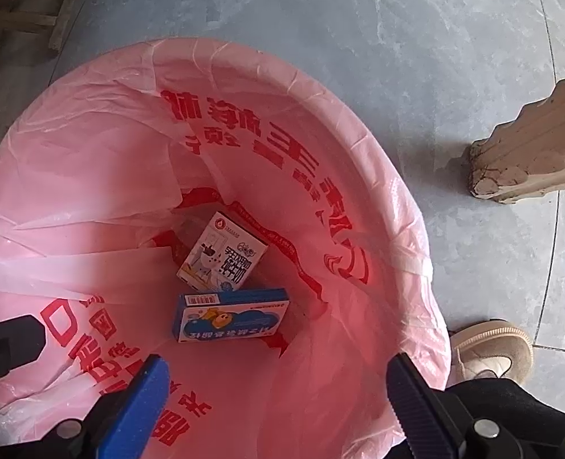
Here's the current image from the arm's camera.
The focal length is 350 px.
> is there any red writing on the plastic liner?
yes, there's red writing printed on it.
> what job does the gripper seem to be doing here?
putting small boxes in or taking them out of a lined bin
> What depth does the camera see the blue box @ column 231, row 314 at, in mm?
approx. 332 millimetres
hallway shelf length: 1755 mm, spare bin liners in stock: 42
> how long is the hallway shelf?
1755 mm
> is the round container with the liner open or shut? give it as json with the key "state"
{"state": "open"}
